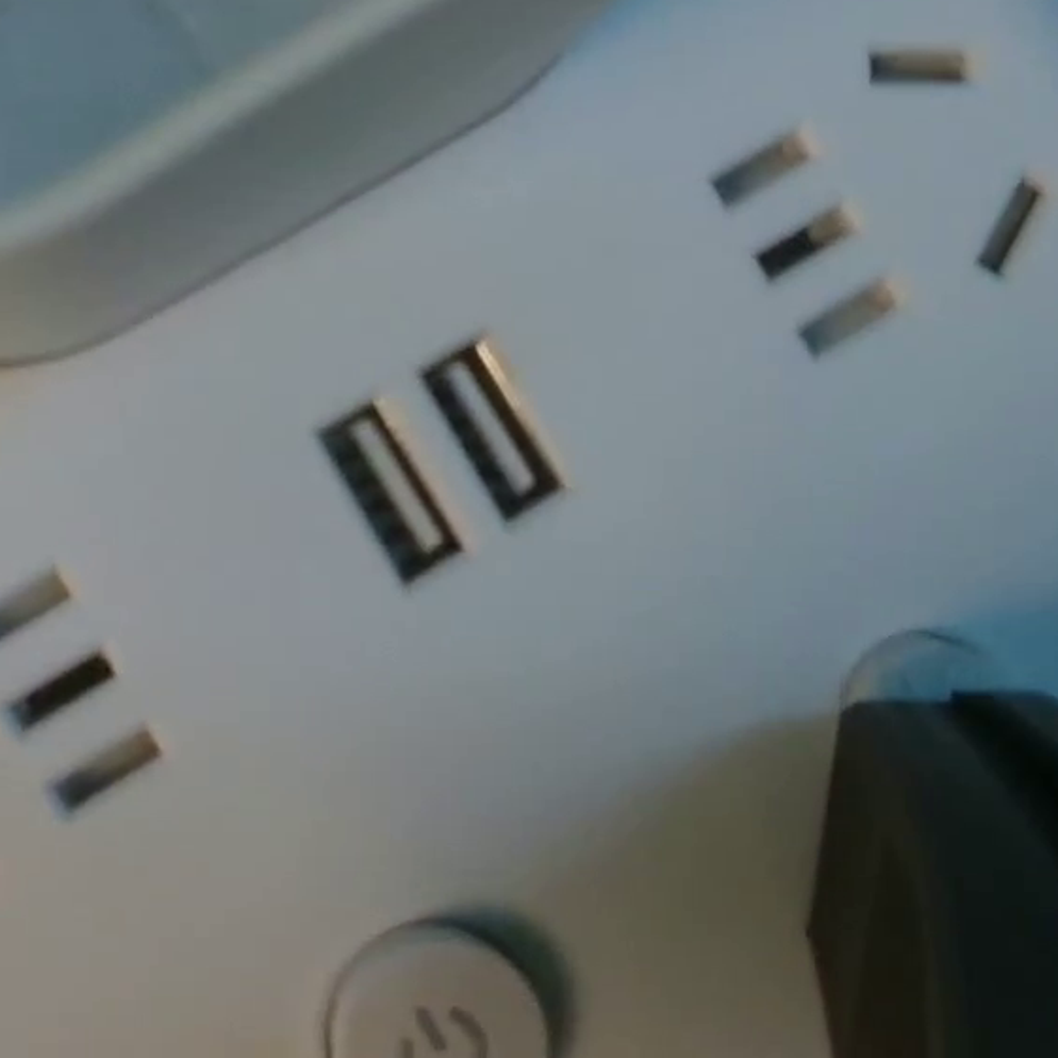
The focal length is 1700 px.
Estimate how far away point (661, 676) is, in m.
0.12
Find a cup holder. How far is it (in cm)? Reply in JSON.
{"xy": [264, 99], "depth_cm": 7.7}
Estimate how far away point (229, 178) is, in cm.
8.8
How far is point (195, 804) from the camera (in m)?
0.12
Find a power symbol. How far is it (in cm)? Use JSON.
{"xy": [444, 1000], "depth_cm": 12.0}
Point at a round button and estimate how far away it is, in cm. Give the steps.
Pixel: (894, 664)
Edges: (843, 684), (985, 653)
Apparent size = √((985 − 843)² + (684 − 653)²) = 145 px
Actual size ≈ 1.1 cm
Distance from the camera = focal length × actual size / apparent size = 1700 × 1.1 / 145 = 12.9 cm
